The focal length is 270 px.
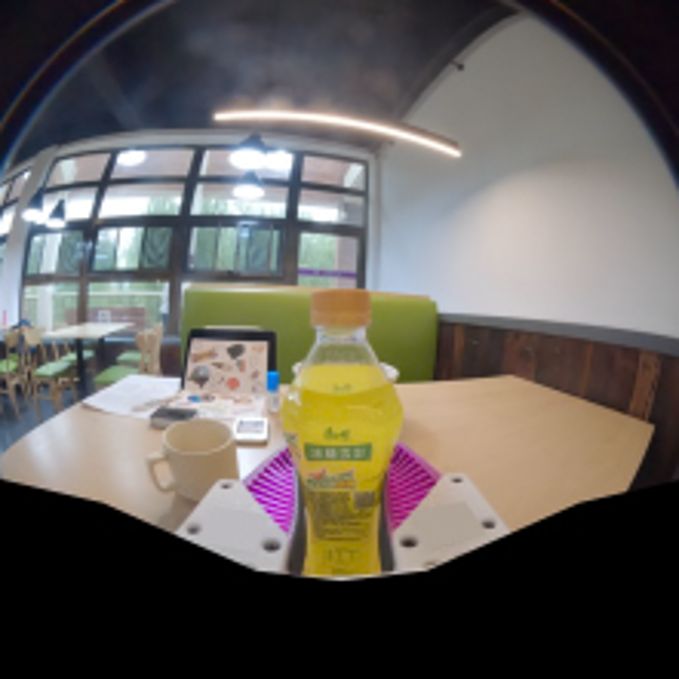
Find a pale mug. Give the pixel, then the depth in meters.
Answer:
(195, 459), 0.212 meters

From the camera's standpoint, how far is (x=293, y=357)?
1.236 metres

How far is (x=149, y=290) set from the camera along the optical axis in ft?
7.997

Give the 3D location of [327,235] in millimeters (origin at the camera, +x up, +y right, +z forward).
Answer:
(1231, -148, 3003)

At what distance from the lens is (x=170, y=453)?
20.6 cm

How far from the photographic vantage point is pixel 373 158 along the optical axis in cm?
278.2

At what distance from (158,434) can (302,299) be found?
93.5cm

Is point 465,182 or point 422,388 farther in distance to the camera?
point 465,182

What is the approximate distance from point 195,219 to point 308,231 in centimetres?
136.6

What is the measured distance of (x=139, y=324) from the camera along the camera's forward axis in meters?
2.432

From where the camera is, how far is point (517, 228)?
938 mm

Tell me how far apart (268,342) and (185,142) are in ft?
10.962

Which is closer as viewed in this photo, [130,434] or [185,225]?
[130,434]

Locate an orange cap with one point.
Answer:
(345,305)

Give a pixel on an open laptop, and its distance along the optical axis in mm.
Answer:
(225, 370), 585 mm

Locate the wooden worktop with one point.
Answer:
[520,425]

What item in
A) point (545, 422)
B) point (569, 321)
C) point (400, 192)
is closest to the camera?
point (545, 422)

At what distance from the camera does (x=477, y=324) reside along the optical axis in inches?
43.37

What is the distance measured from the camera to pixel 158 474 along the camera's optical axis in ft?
0.814

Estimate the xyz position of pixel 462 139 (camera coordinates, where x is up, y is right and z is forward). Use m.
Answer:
(1.269, 0.778, 1.199)

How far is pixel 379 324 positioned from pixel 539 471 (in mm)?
1078

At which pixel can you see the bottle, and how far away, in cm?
(339, 425), 9.9 cm
